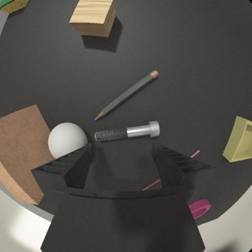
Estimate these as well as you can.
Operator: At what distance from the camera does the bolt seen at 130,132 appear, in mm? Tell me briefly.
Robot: Close to 128mm.
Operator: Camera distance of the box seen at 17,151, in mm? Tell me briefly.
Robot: Estimated at 76mm.
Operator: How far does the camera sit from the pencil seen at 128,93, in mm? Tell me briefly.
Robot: About 120mm from the camera.
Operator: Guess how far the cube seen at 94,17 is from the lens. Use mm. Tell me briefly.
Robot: It's roughly 65mm from the lens.
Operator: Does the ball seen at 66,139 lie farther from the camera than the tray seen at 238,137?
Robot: nope
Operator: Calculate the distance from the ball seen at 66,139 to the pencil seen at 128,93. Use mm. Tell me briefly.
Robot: Around 81mm.
